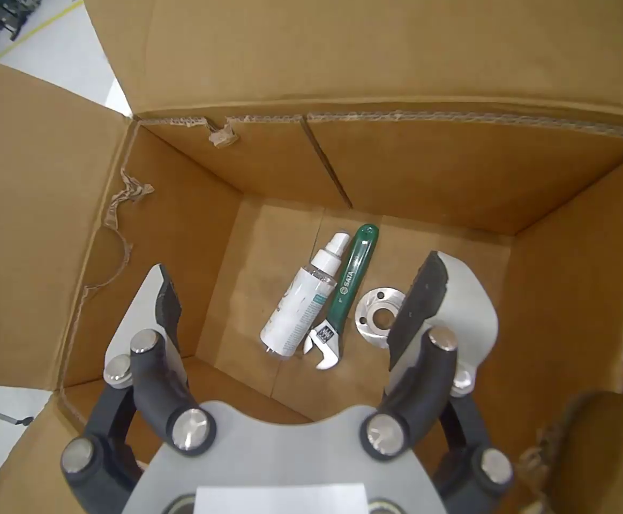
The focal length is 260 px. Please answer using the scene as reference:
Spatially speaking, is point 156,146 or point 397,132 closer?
point 397,132

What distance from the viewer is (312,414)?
0.850 ft

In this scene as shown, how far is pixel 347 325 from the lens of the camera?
261mm

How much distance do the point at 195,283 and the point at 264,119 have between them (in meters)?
0.213

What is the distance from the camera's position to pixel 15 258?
177 millimetres

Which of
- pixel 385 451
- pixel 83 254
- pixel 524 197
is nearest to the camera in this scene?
pixel 385 451

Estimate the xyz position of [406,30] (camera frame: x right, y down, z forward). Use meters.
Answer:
(0.038, -0.092, 0.101)

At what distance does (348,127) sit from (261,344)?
239 millimetres

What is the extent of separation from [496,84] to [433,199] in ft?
0.350

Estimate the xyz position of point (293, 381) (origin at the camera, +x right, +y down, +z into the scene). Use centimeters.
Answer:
(-2.1, 13.2, 27.1)

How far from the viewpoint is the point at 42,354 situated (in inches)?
7.49

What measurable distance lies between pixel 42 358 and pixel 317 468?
0.269 meters

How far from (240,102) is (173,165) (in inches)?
5.16

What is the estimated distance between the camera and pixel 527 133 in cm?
11.2

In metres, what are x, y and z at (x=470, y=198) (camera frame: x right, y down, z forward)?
(0.111, -0.041, 0.184)

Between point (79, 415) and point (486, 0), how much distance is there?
0.331 m

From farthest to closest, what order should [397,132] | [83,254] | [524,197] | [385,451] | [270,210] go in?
[270,210] > [83,254] > [524,197] > [397,132] > [385,451]

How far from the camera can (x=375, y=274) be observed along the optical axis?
0.260m

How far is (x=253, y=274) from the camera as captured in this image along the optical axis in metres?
0.310

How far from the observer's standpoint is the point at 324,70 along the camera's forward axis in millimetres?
124

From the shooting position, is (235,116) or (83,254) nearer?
(235,116)

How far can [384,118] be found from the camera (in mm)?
131
